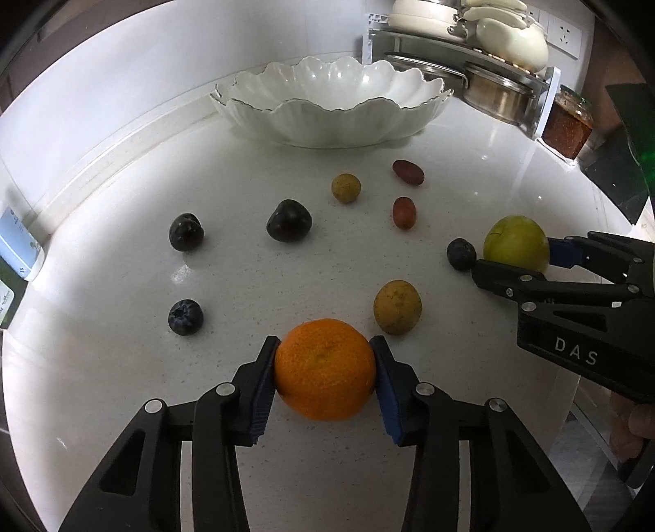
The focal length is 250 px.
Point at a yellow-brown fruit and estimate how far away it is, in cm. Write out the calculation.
Pixel: (397, 307)
Opposite edges: (379, 326), (416, 289)
Apparent span = √((416 − 379)² + (326 − 289)²) = 52 px
True span ≈ 2.6 cm
Depth = focal length × true span / apparent span = 250 × 2.6 / 52 = 12.5 cm
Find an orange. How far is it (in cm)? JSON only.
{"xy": [325, 370], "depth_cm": 8.7}
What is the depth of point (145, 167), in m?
0.258
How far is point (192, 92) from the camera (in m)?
0.286
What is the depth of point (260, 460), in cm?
9.6
